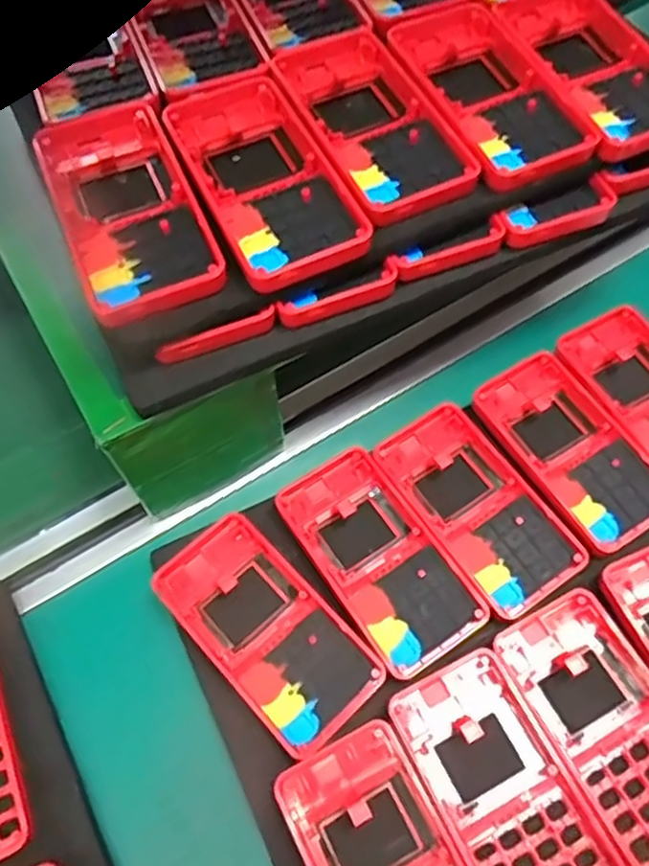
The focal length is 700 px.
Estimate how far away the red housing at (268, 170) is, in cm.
34.3
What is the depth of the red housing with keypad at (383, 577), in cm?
37.7
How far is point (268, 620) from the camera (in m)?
0.355
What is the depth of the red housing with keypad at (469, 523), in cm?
39.2
